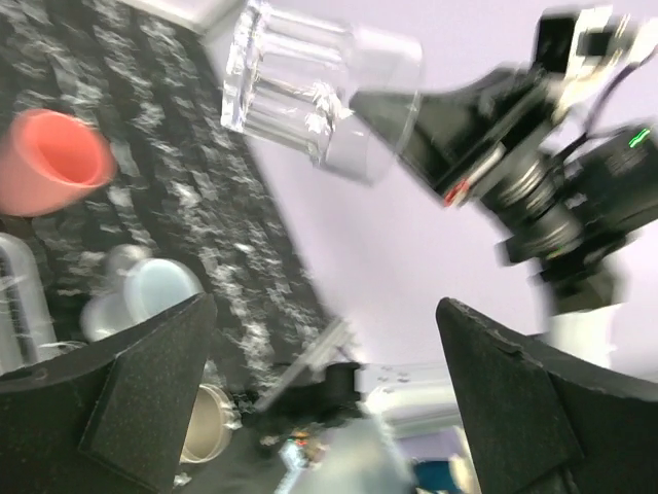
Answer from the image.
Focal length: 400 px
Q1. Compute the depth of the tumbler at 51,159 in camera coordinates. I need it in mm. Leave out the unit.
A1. 415

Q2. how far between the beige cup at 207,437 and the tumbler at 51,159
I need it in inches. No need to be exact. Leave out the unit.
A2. 14

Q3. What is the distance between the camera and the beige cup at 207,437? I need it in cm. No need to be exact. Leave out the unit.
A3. 45

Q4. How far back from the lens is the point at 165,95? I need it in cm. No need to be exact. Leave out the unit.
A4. 69

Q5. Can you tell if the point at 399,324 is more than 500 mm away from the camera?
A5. yes

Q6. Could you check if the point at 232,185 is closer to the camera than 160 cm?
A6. yes

